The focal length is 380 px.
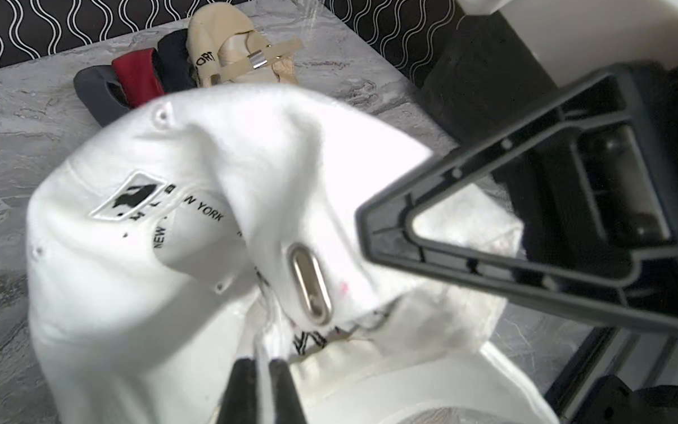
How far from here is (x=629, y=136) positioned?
0.376ft

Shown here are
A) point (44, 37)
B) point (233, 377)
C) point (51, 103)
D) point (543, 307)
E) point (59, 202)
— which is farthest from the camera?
point (44, 37)

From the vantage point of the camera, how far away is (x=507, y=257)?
4.56 inches

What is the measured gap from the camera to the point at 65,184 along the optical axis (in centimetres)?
14.2

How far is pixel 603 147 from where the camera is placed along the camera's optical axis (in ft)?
0.384

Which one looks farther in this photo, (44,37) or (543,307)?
(44,37)

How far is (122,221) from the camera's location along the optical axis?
15.5cm

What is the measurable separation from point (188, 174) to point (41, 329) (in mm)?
93

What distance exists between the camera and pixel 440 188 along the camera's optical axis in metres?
0.122

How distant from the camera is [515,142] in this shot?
0.122m

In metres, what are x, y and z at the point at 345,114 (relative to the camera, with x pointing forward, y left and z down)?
(0.124, -0.001, -0.030)

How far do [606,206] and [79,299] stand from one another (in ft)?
0.631

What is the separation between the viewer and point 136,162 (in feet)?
0.471

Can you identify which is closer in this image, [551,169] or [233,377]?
[233,377]

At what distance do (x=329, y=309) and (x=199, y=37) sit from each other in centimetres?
33.7

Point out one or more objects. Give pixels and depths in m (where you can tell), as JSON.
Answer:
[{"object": "baseball cap", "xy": [141, 316]}, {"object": "silver oval metal fitting", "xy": [309, 280], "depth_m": 0.122}]

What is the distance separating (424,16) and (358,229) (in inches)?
25.85

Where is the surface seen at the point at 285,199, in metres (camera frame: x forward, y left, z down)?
(0.128, 0.019, -0.004)
